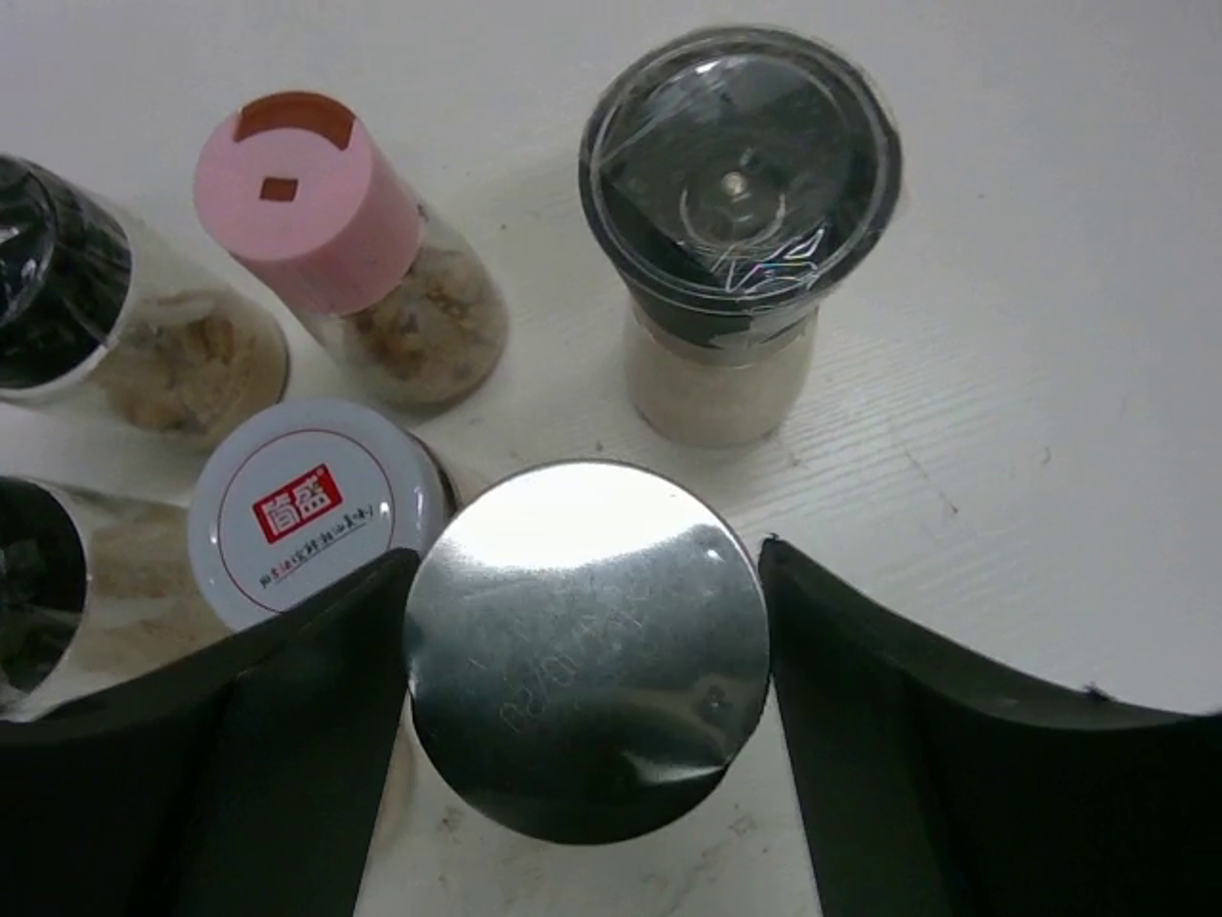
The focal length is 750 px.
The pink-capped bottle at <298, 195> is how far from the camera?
approximately 18.0 cm
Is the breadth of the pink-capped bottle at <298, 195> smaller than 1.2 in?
no
